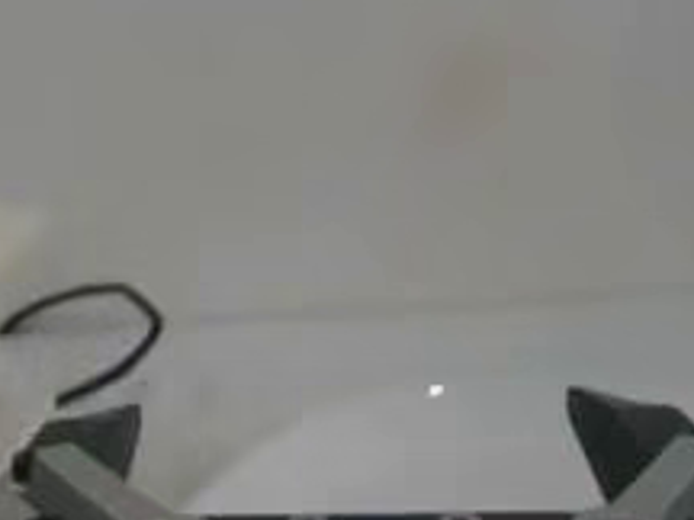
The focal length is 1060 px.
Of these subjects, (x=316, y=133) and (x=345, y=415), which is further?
(x=316, y=133)

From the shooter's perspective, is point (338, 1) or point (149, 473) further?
point (338, 1)

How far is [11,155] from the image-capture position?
2.230 feet

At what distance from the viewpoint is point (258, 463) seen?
1.664 feet

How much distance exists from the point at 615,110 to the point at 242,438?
30.5 centimetres

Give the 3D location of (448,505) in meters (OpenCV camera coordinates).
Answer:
(0.045, 0.109, 0.488)

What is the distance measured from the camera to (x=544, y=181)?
0.68 m

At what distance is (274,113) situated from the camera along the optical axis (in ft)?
2.19

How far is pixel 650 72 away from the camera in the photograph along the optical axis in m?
0.65

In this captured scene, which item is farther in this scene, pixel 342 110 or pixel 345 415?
pixel 342 110

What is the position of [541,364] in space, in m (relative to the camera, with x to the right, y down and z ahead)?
(0.112, 0.059, 0.624)

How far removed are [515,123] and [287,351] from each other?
0.20m

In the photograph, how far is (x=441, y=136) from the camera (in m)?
0.67

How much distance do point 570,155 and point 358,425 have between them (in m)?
0.24

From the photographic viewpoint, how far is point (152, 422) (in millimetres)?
595

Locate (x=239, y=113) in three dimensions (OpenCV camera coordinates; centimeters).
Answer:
(-6.9, -9.3, 66.7)

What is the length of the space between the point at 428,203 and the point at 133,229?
19.5 centimetres

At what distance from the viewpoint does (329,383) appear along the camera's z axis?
619 mm

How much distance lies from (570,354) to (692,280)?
0.12 metres

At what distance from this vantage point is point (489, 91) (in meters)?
0.66

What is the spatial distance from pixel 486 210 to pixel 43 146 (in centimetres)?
29.0
